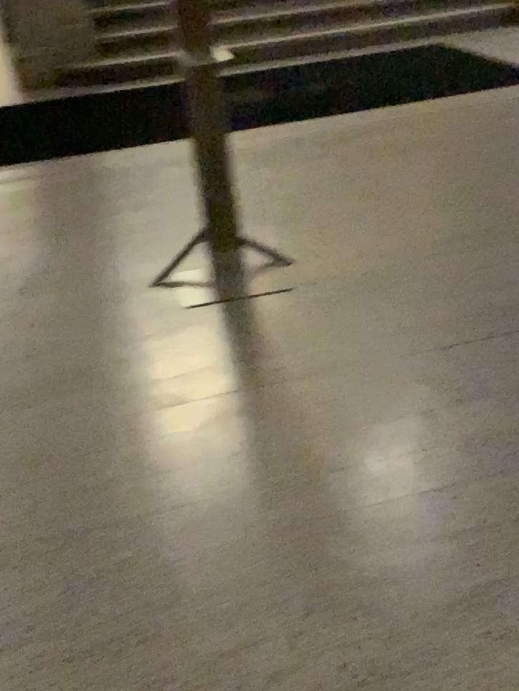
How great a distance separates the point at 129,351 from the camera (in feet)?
12.1

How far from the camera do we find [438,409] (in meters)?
3.02

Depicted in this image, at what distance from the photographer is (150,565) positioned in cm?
251

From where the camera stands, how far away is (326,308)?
151 inches

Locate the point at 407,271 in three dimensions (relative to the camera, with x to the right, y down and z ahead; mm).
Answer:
(534, -270, 4083)

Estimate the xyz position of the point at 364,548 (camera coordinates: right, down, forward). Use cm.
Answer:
(23, 45, 246)

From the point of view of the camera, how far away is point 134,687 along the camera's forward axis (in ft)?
6.97

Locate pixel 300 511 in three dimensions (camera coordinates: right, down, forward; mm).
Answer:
(95, 389, 2633)

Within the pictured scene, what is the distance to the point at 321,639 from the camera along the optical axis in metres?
2.19

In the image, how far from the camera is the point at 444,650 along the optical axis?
2.11 meters

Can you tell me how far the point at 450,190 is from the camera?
16.2 ft

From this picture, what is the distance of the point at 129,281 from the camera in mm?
4342
